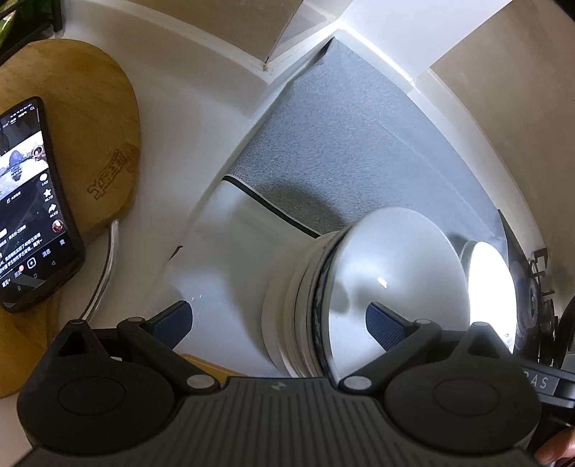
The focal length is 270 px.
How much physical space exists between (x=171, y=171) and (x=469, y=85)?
21.39 inches

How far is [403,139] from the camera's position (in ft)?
1.11

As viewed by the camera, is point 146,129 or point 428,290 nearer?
point 428,290

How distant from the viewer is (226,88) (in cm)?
21.2

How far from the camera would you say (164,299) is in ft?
0.55

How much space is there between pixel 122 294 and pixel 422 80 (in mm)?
575

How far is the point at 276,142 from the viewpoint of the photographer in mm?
238

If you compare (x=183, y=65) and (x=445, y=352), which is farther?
(x=183, y=65)

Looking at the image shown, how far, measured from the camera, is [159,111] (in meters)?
0.20

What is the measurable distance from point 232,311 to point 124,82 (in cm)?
21.9

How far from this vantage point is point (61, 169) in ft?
0.46

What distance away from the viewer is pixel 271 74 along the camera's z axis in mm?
197

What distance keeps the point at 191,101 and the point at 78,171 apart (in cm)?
12.4

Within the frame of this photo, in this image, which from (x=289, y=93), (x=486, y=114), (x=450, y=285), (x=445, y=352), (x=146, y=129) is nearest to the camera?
(x=445, y=352)

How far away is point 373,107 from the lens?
0.32 m

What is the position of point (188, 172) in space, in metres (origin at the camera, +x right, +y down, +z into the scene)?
(-0.074, -0.055, 0.198)

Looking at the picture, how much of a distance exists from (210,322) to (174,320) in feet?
0.21

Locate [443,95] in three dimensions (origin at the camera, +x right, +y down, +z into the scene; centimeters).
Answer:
(32.1, -29.3, 40.2)

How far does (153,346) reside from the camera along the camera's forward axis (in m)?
0.07

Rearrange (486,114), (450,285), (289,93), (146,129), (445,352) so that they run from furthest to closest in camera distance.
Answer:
(486,114) > (289,93) > (146,129) > (450,285) > (445,352)

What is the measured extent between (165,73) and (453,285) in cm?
30.8

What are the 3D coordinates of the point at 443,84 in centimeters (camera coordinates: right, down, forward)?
(31.7, -31.0, 38.8)
